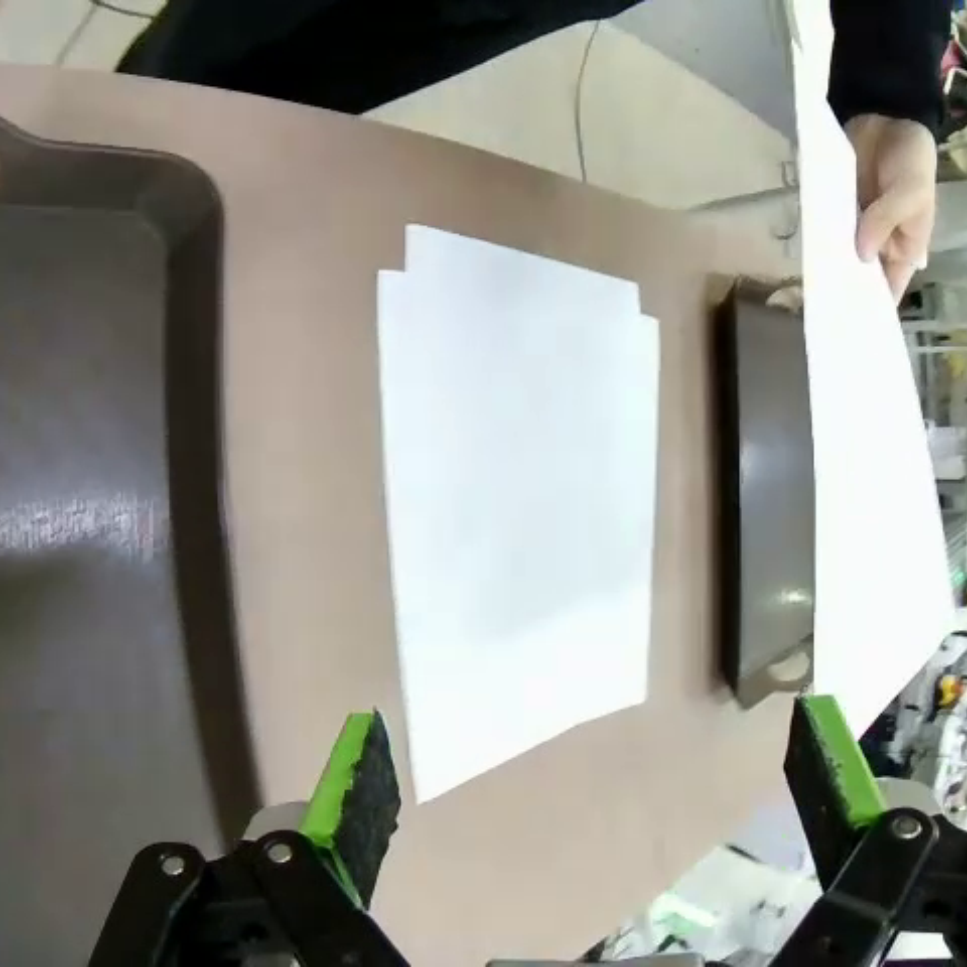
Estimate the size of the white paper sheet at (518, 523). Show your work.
Physical size ≈ 31.9 cm
Opposite edges: (518, 252), (518, 754)
Apparent size = 754 − 252 = 502 px
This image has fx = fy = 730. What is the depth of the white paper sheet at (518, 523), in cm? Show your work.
Depth = focal length × physical size / apparent size = 730 × 31.9 / 502 = 46.4 cm
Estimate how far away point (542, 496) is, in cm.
45.9
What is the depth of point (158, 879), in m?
0.08
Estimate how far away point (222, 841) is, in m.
0.29
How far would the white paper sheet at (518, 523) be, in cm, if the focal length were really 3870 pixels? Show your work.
Depth = focal length × physical size / apparent size = 3870 × 31.9 / 502 = 245.9 cm
